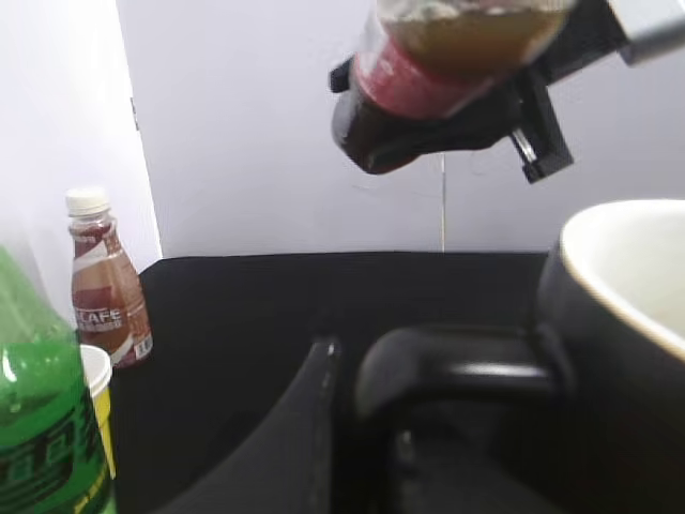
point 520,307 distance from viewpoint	529 millimeters
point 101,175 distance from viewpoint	592 millimeters
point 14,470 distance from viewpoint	183 millimeters
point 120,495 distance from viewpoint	323 millimeters
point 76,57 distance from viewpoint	553 millimeters
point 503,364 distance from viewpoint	78 millimeters
